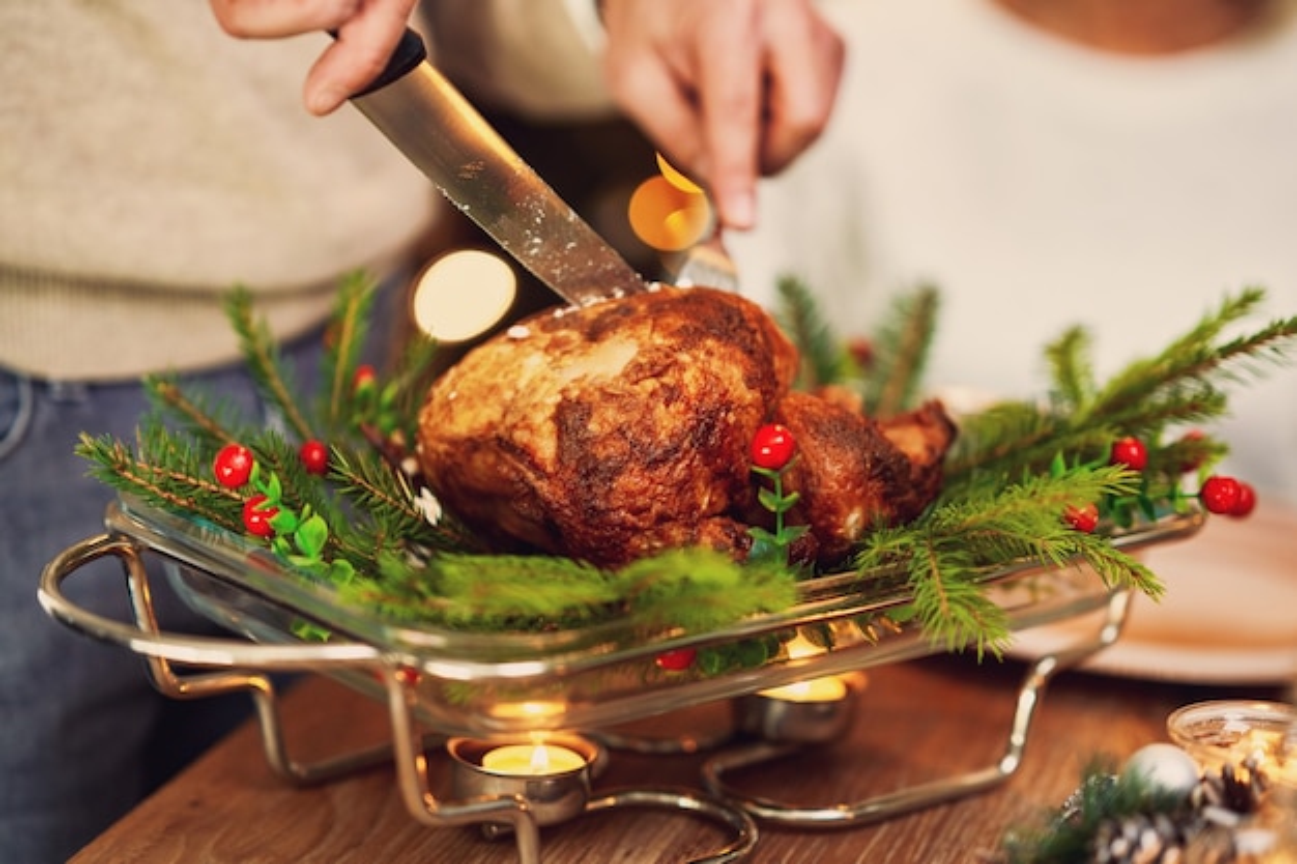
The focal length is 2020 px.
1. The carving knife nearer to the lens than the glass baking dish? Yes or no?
No
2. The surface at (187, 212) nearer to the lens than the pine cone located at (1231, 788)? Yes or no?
No
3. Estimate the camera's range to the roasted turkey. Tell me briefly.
673mm from the camera.
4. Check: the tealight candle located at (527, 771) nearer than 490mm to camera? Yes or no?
No
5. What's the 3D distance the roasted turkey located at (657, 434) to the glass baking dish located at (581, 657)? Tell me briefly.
~94mm
